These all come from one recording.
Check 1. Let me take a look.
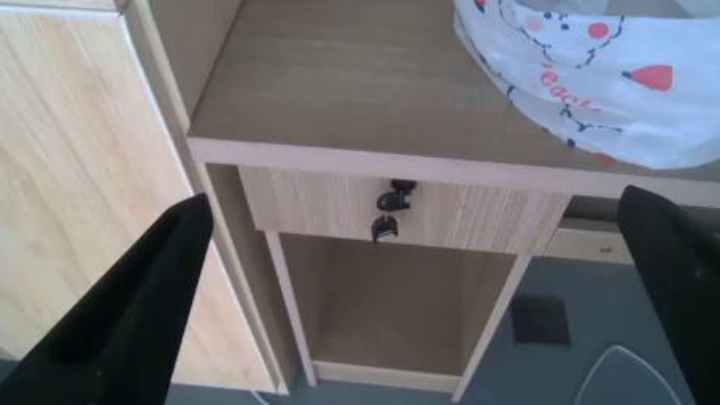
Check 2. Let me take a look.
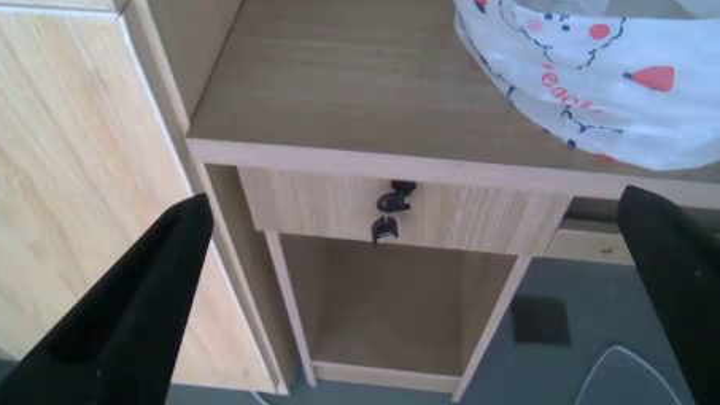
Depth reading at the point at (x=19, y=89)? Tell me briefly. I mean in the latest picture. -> The depth of the point at (x=19, y=89) is 0.394 m.
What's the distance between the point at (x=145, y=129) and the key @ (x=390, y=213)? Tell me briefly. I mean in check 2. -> The estimated distance from the key @ (x=390, y=213) to the point at (x=145, y=129) is 0.219 m.
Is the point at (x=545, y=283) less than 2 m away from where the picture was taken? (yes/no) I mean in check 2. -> Yes
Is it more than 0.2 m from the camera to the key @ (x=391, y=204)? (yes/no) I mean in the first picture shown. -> Yes
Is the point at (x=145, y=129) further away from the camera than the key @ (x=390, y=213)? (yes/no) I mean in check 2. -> No
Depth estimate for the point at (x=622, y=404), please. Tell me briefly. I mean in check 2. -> The range from the camera to the point at (x=622, y=404) is 0.991 m.
